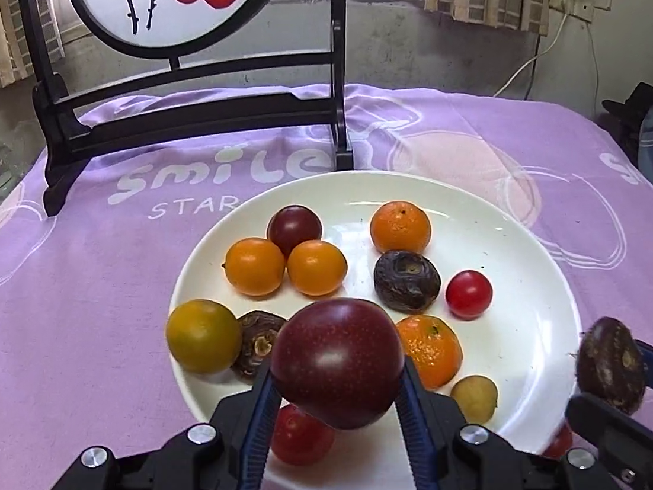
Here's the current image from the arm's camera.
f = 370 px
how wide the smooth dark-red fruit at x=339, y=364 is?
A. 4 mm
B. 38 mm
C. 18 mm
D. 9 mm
B

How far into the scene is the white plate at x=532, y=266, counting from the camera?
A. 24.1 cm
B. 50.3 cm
A

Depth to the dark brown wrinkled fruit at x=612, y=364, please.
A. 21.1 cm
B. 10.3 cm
B

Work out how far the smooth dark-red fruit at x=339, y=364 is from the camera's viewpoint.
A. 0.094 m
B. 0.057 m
A

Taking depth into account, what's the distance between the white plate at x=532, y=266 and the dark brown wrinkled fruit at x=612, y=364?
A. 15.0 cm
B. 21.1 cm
A

